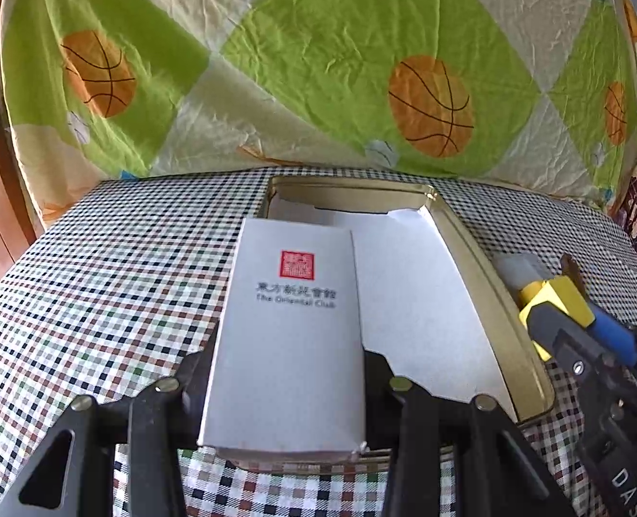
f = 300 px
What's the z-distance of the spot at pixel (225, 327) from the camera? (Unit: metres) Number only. 0.074
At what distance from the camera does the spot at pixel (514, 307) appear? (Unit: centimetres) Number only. 18.1
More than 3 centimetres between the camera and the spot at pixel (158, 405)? yes
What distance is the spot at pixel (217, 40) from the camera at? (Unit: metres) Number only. 0.306
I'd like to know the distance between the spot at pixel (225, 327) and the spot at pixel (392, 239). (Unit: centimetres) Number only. 26.7
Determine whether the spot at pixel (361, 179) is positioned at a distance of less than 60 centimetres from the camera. yes
